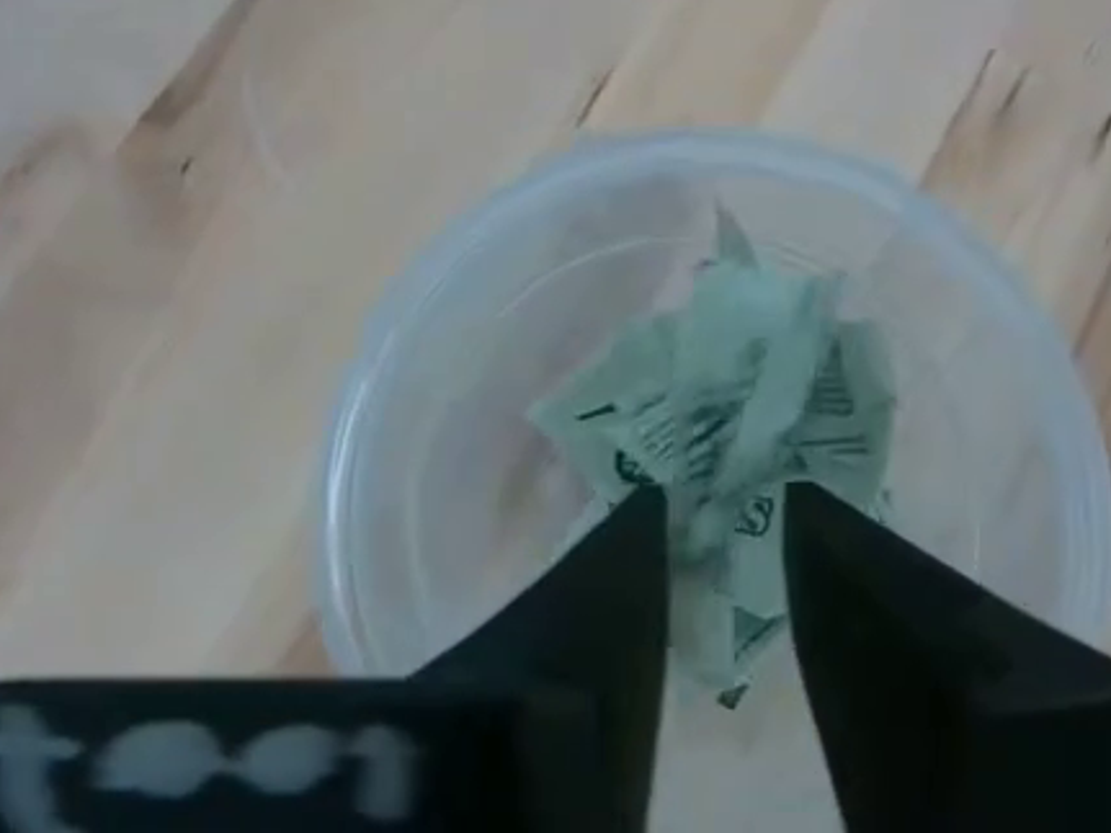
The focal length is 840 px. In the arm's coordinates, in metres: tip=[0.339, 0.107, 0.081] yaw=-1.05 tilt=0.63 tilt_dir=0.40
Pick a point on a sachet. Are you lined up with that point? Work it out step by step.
Sachet: pixel (728, 408)
Going straight down, the gripper lands at: (721, 533)
Offset right in the picture ≈ 0.001 m
Offset up in the picture ≈ 0.017 m
Picture right, in the arm's axes = (cos(yaw), sin(yaw)) = (cos(-1.05), sin(-1.05)) = (0.498, -0.867)
Picture up, in the arm's axes = (-sin(yaw), cos(yaw)) = (0.867, 0.498)
Move = offset right × picture right + offset up × picture up = 0.001 × (0.498, -0.867) + 0.017 × (0.867, 0.498) = (0.015, 0.008) m
Target = tip + move = (0.339, 0.107) + (0.015, 0.008) = (0.354, 0.115) m
Distance to move = √(0.015² + 0.008²) = 0.017 m
Lined up (within 0.02 m)? 0.017 < 0.02, so yes
